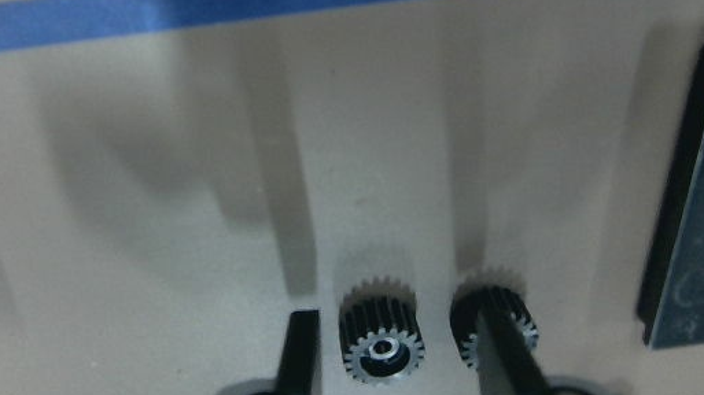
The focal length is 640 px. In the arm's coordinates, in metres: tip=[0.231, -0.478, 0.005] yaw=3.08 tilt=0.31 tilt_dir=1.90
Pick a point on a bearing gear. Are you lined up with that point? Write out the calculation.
Bearing gear: pixel (380, 343)
Where the gripper would land: (395, 335)
Error right in the picture ≈ -0.004 m
Error up in the picture ≈ -0.006 m
Picture right, in the arm's axes = (cos(yaw), sin(yaw)) = (cos(3.08), sin(3.08)) = (-0.998, 0.062)
Picture up, in the arm's axes = (-sin(yaw), cos(yaw)) = (-0.062, -0.998)
Move = error right * picture right + error up * picture up = -0.004 * (-0.998, 0.062) + (-0.006) * (-0.062, -0.998) = (0.004, 0.006) m
Target = tip + move = (0.231, -0.478) + (0.004, 0.006) = (0.235, -0.472) m
Length of the move = sqrt(0.004^2 + 0.006^2) = 0.007 m
Lined up (within 0.02 m)? 0.007 < 0.02, so yes
